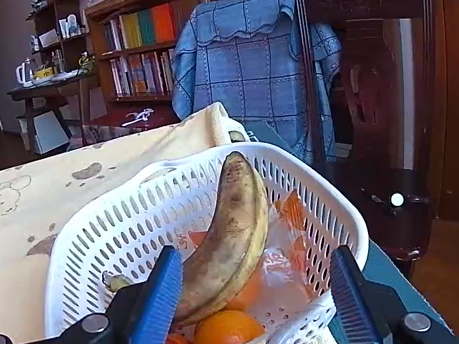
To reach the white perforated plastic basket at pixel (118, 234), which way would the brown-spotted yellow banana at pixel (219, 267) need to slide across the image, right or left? Left.
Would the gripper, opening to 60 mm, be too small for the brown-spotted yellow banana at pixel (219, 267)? No.
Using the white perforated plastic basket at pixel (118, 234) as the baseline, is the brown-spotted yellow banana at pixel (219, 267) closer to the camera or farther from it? Closer.
